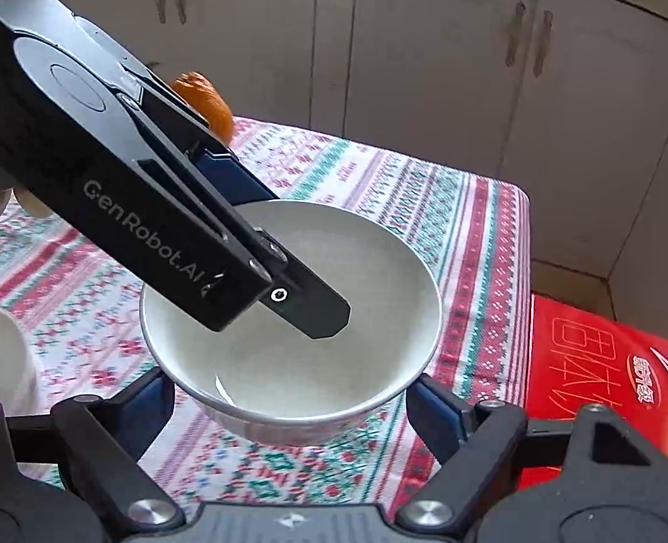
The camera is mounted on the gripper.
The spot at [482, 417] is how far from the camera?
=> 0.10 meters or so.
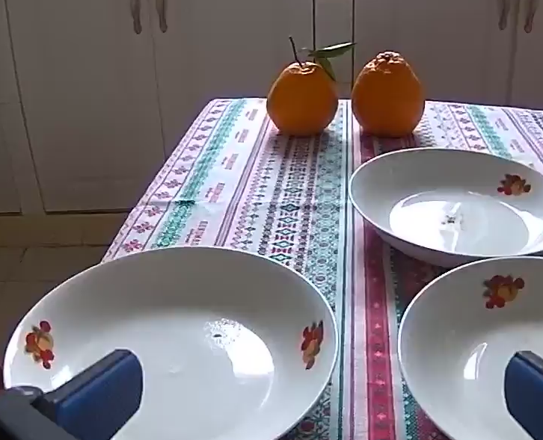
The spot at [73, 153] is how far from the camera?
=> 1.38 meters or so.
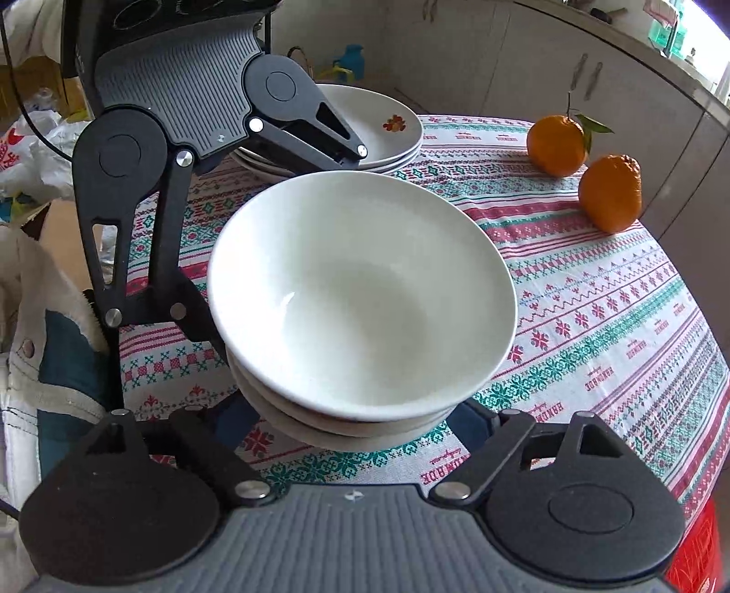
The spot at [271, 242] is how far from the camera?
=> 0.13 meters or so.
